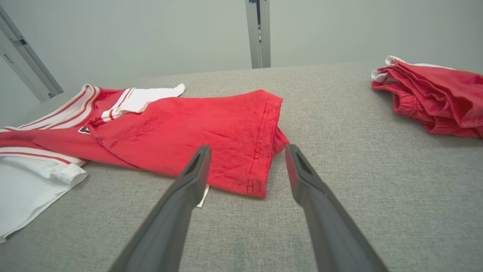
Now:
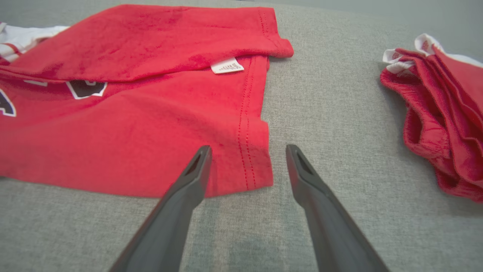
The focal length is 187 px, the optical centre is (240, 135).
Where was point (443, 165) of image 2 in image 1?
[422, 116]
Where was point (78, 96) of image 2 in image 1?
hidden
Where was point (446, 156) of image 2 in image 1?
[420, 109]
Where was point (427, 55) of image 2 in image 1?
[393, 65]
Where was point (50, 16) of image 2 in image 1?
[159, 84]
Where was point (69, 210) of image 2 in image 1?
hidden
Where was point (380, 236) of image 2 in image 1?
[392, 158]
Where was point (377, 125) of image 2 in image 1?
[375, 108]
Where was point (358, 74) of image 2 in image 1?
[357, 87]
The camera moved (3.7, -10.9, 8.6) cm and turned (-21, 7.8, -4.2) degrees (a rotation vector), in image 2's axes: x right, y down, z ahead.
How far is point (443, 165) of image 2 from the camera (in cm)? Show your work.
Match in image 1: (422, 116)
Lens distortion: too large to triangulate
Estimated depth ≈ 13.0 cm
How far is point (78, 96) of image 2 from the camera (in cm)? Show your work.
Match in image 1: hidden, so can't triangulate
Estimated depth ≈ 16.0 cm
